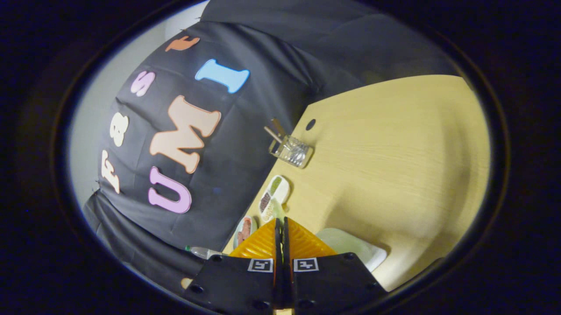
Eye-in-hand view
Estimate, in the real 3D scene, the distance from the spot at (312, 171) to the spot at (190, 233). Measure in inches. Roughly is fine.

38 inches.

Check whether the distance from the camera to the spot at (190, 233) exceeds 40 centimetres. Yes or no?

Yes.

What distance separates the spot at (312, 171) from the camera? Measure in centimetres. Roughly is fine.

37 centimetres.

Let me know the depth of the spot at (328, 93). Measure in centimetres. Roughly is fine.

74 centimetres.

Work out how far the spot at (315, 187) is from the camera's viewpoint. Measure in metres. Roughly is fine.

0.33 metres.

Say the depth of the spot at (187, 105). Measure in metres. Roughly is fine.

0.57 metres.

